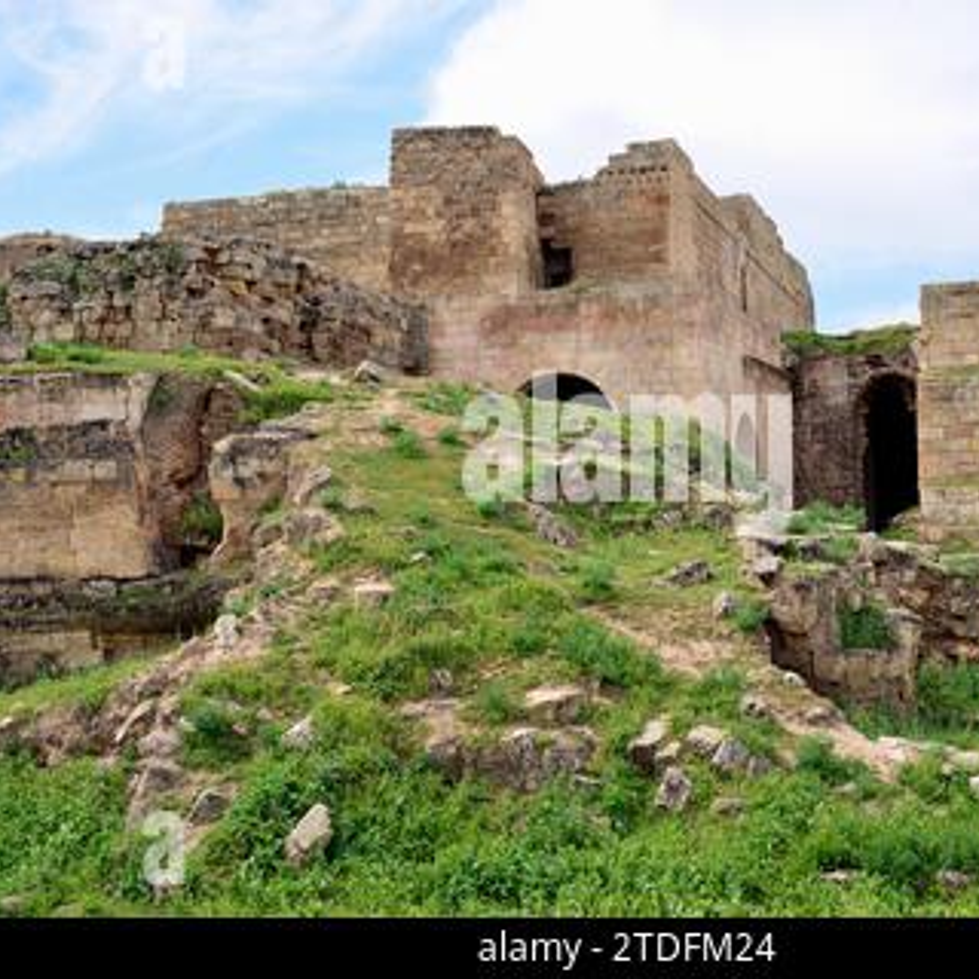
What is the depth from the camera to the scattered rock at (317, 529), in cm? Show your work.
Opposite edges: (283, 526), (343, 527)
Physical size across the view ≈ 38.2 cm
Size in pixels = √((343 − 283)² + (527 − 526)²) = 60 px
Focal length ≈ 1510 px
Distance from the camera = focal length × physical size / size in pixels = 1510 × 38.2 / 60 = 961.4 cm
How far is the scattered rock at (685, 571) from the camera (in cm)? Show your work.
Opposite edges: (662, 579), (712, 570)
Physical size across the view ≈ 31.6 cm
Size in pixels = √((712 − 662)² + (579 − 570)²) = 51 px
Distance from the camera = focal length × physical size / size in pixels = 1510 × 31.6 / 51 = 935.6 cm
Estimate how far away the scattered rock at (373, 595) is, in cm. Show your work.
Opposite edges: (351, 591), (395, 591)
Physical size across the view ≈ 24.8 cm
Size in pixels = 395 − 351 = 44 px
Distance from the camera = focal length × physical size / size in pixels = 1510 × 24.8 / 44 = 851.1 cm
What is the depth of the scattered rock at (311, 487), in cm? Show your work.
Opposite edges: (290, 502), (330, 467)
Physical size across the view ≈ 36.2 cm
Size in pixels = √((330 − 290)² + (502 − 467)²) = 53 px
Distance from the camera = focal length × physical size / size in pixels = 1510 × 36.2 / 53 = 1031.4 cm
